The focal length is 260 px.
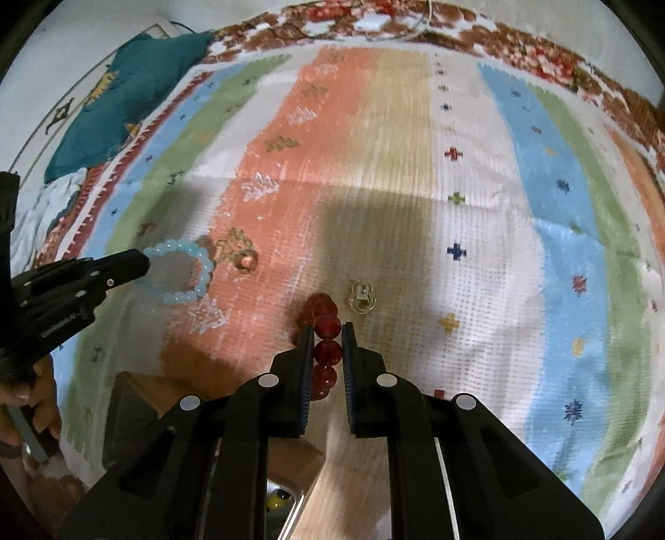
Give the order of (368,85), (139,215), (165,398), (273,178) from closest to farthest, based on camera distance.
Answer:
(165,398) < (273,178) < (139,215) < (368,85)

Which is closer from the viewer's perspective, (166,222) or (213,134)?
(166,222)

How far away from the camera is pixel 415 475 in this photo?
0.138ft

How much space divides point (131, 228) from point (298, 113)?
0.274 meters

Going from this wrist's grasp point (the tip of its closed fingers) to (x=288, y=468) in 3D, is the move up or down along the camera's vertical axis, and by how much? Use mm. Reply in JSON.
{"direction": "down", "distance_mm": 76}

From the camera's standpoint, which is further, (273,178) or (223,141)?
(223,141)

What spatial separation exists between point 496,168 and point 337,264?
0.201 meters

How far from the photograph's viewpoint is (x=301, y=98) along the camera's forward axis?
1.018ft

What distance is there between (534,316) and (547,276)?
4.3 centimetres

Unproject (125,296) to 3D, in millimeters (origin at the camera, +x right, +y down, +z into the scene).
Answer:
(-232, 28, 218)

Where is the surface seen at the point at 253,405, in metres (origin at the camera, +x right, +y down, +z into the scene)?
(-0.023, 0.040, 0.066)

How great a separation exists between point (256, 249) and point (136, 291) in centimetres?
15.2

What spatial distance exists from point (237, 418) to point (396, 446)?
44mm

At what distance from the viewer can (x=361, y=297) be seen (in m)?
0.187

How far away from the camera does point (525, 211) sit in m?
0.189

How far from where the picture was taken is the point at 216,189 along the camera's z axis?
25.6 centimetres

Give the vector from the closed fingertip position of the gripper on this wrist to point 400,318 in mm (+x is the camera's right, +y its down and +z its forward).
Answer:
(48, -3, 48)

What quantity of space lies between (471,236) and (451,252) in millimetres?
26

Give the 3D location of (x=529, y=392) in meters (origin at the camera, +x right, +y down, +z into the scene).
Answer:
(0.148, 0.090, 0.132)

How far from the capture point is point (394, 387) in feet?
0.245

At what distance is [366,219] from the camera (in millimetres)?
213

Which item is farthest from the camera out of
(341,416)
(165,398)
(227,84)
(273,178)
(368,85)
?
(227,84)

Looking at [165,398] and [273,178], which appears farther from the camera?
[273,178]

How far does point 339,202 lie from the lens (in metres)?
0.224

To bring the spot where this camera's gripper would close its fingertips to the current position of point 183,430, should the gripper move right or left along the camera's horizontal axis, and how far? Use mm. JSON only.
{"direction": "left", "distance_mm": 43}

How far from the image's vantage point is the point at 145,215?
0.266 meters

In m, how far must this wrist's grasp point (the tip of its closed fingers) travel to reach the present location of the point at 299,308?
0.067
